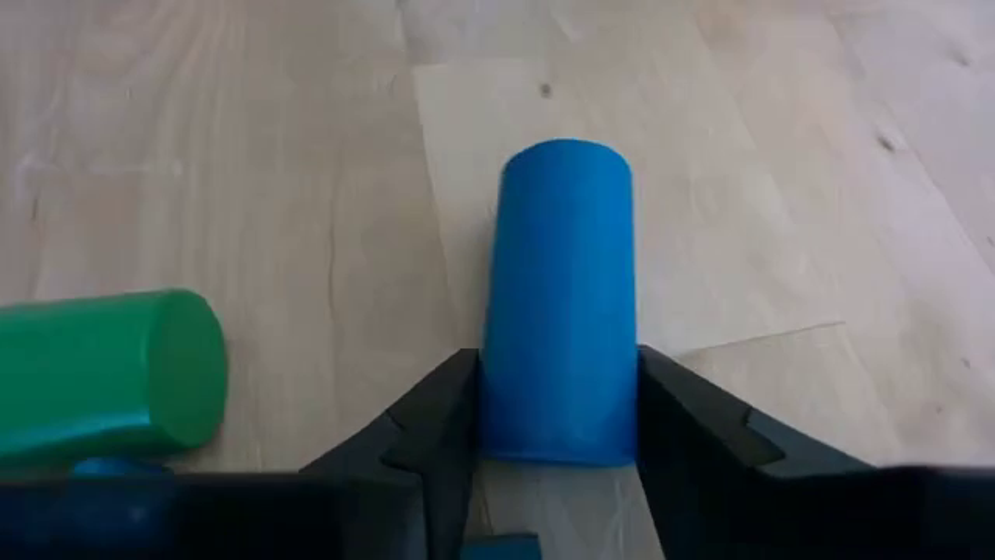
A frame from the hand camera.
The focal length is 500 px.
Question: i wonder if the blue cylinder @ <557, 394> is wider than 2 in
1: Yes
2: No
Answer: 2

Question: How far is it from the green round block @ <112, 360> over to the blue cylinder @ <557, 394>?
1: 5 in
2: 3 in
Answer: 2

